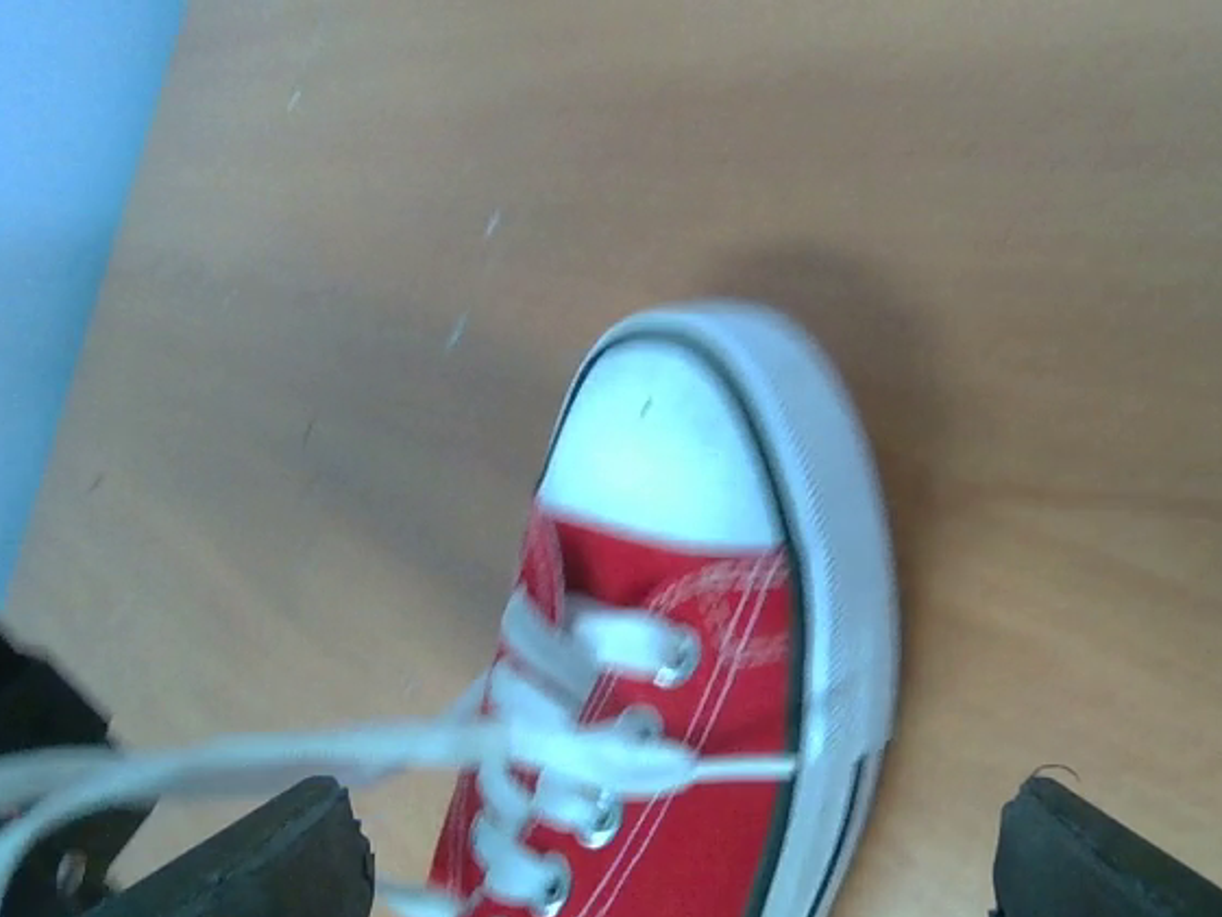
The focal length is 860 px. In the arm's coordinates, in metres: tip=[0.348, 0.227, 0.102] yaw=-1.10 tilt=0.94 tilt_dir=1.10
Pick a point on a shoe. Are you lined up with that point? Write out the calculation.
Shoe: at (706, 600)
Where the gripper would land if lowered straight down: (973, 794)
Error right in the image ≈ -0.031 m
Error up in the image ≈ 0.035 m
Image right, in the arm's axes = (cos(yaw), sin(yaw)) = (cos(-1.10), sin(-1.10)) = (0.454, -0.891)
Image up, in the arm's axes = (-sin(yaw), cos(yaw)) = (0.891, 0.454)
Move = error right · image right + error up · image up = -0.031 · (0.454, -0.891) + 0.035 · (0.891, 0.454) = (0.017, 0.044) m
Target = tip + move = (0.348, 0.227) + (0.017, 0.044) = (0.365, 0.271) m
Distance to move = √(0.017² + 0.044²) = 0.047 m
Lined up (within 0.02 m)? 0.047 ≥ 0.02, so no
